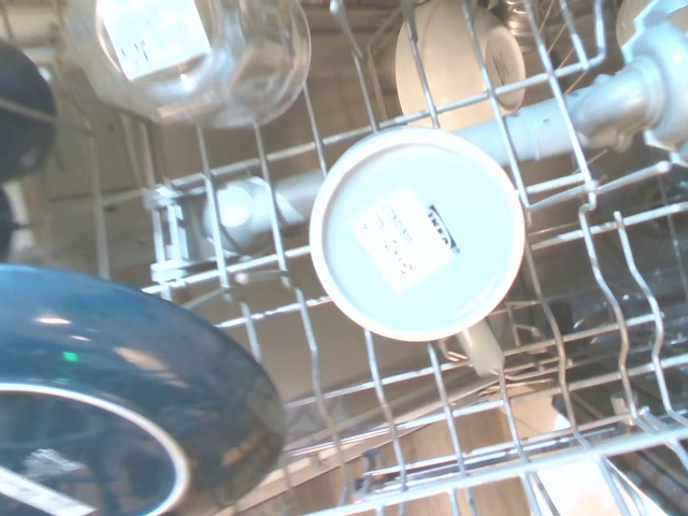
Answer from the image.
the white barcode sticker near (406, 247) measured width = 2.5 cm.
closer to camera (the white barcode sticker near (406, 247) vs the printed label near (17, 488)) = The white barcode sticker.
